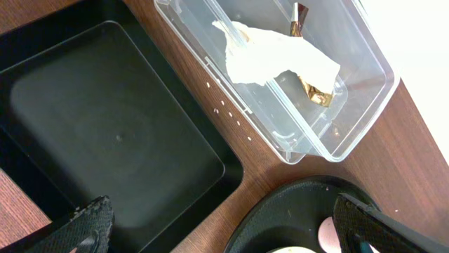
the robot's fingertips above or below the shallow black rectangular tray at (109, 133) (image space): Below.
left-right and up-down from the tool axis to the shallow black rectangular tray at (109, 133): 14 centimeters left; 6 centimeters down.
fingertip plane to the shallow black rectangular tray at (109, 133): 17 centimeters.
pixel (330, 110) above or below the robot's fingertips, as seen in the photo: Above.
